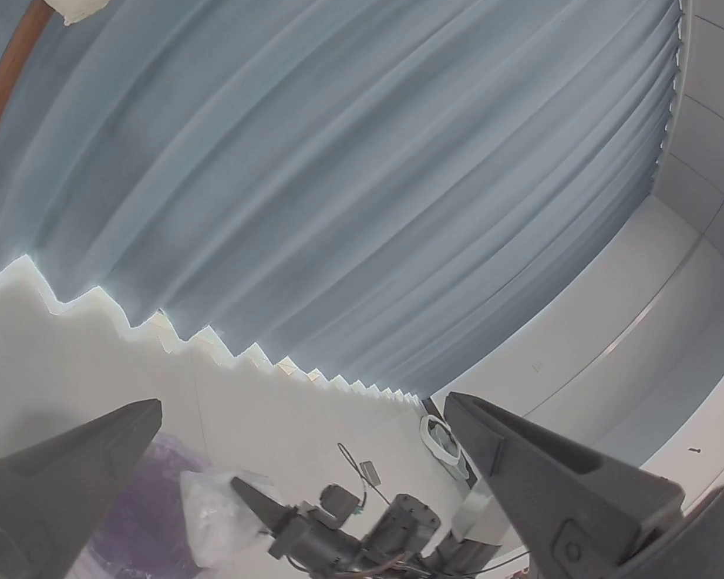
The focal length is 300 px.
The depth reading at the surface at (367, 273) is 105 centimetres.
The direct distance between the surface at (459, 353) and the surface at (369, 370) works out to 81 centimetres.
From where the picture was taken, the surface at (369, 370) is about 165 centimetres away.
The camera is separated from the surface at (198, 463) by 41 centimetres.
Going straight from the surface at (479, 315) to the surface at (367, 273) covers 101 centimetres.
